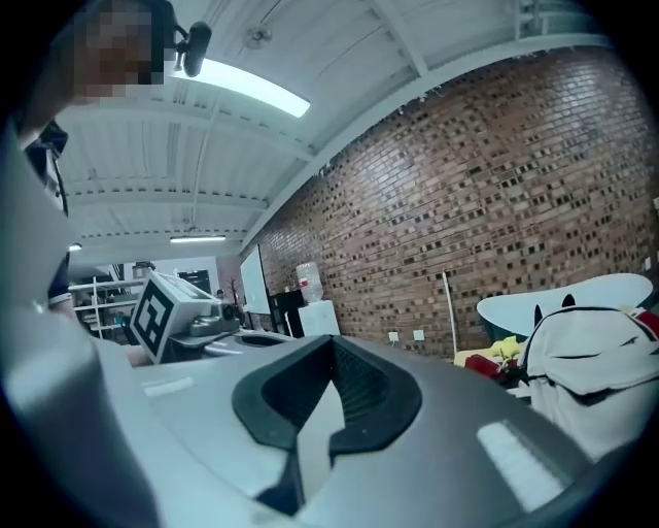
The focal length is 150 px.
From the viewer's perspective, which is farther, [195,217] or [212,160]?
[195,217]

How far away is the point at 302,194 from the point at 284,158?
60.0cm

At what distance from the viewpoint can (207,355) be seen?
0.304 feet

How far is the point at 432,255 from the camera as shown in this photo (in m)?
1.082

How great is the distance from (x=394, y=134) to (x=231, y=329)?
1698 mm

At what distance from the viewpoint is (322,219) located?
1.803 meters

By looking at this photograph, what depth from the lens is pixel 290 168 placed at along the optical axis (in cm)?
214.0

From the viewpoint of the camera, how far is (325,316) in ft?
5.234

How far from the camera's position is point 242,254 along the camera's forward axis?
11.717 ft

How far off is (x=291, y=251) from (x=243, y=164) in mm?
1428

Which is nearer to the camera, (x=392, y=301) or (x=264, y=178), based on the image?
(x=392, y=301)

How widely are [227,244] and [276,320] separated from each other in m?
2.748

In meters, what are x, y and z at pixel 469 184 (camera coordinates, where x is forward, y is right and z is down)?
(0.844, 0.969, -0.542)

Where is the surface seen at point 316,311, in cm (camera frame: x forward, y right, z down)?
(153.1, -18.0, 53.5)

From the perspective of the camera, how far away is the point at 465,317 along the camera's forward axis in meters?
0.931

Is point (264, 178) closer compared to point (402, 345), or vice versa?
point (402, 345)

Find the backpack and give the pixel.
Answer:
(592, 355)

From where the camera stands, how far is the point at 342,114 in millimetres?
1418
